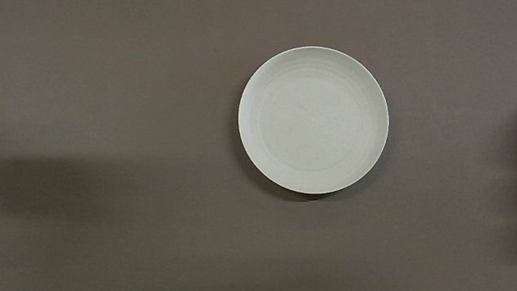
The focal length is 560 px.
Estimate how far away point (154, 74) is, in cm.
87.9
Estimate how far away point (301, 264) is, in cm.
84.2
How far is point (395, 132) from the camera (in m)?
0.865
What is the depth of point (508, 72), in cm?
87.7
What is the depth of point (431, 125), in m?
0.869
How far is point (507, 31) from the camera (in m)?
0.882
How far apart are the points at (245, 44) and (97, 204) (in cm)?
33.8
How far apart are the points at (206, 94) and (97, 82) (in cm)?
17.1
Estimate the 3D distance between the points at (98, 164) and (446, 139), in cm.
53.6
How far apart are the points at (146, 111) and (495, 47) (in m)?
0.556
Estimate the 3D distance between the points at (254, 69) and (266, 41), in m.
0.053
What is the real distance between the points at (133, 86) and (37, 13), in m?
0.193
